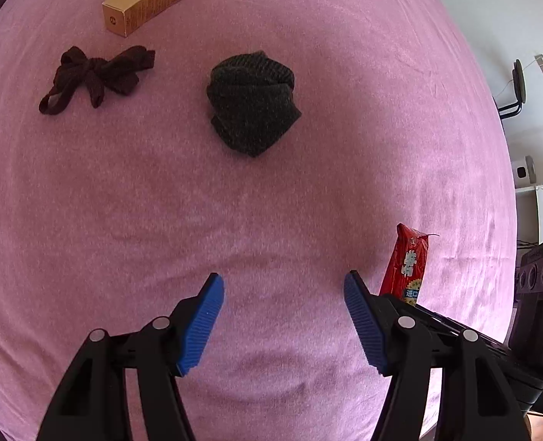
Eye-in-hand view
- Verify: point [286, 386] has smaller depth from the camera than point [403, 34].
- yes
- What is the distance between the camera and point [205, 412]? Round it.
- 0.14 m
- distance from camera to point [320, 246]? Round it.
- 0.18 m
